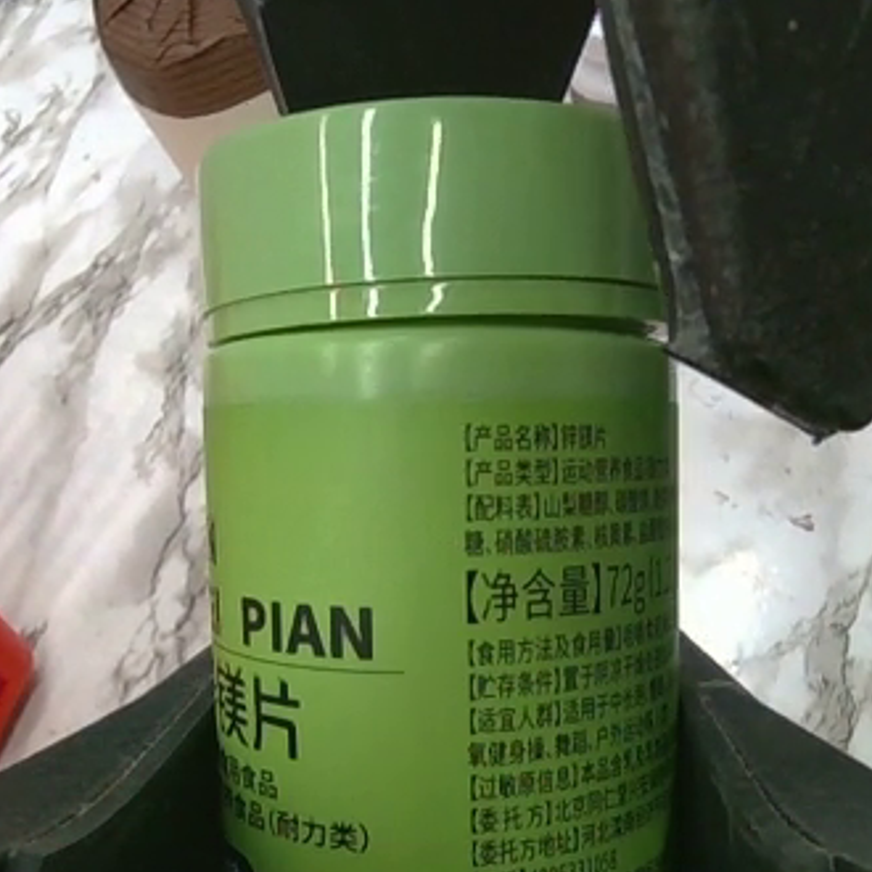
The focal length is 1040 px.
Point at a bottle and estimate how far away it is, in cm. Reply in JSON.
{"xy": [442, 400], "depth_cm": 8.5}
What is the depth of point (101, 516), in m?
0.44
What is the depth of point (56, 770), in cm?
9.1
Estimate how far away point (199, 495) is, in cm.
43.6
